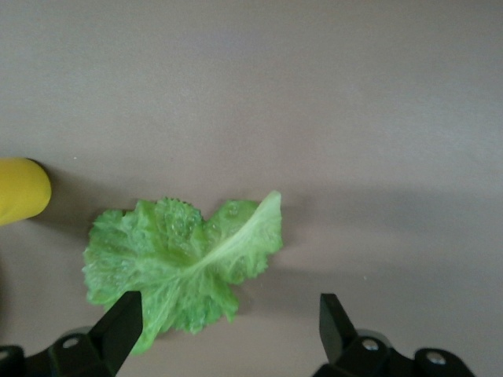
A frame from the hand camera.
Prompt: Considering only the vertical axis of the image, is the green lettuce leaf down or up from the yellow squeeze bottle?
Response: Down

Prompt: Going by the image alone, is the green lettuce leaf on the right or the left of the yellow squeeze bottle?
Response: Right

Prompt: If the camera-carrying gripper advances 34 millimetres, do the fingertips travel past the point even with the green lettuce leaf? Return a boolean.
Response: False

